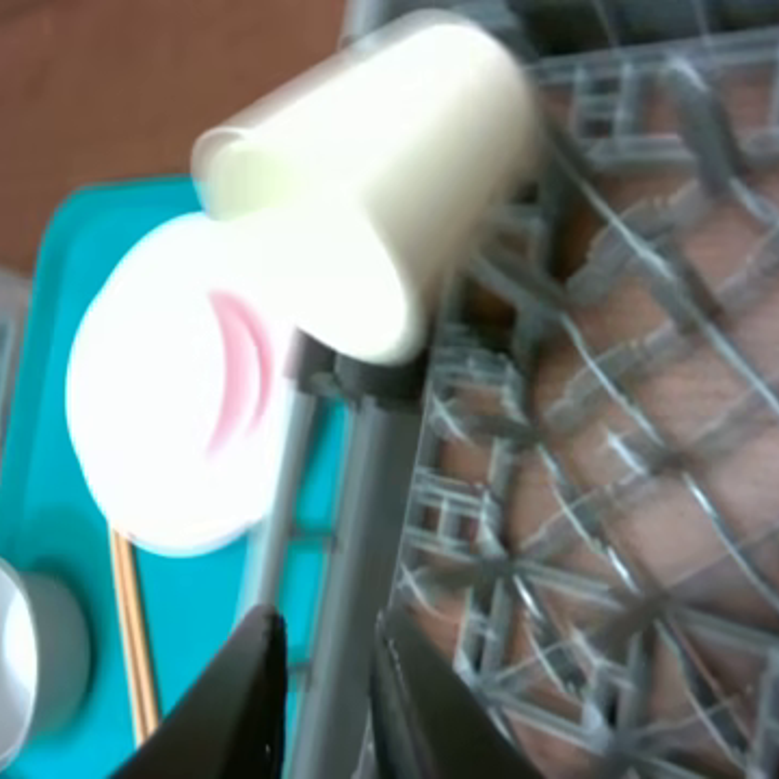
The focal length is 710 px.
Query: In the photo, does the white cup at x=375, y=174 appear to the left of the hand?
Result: No.
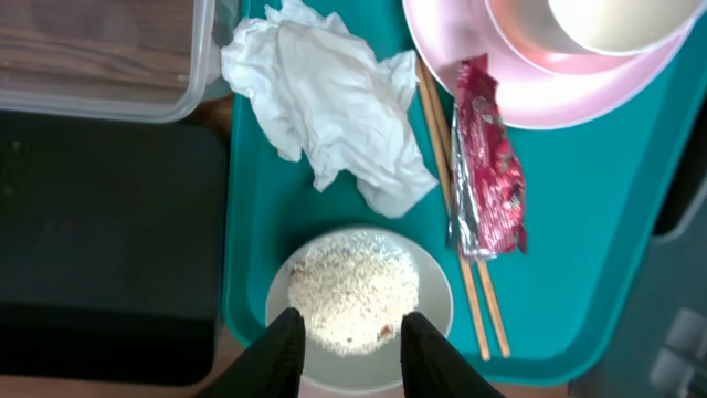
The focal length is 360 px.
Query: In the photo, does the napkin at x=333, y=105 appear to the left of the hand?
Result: Yes.
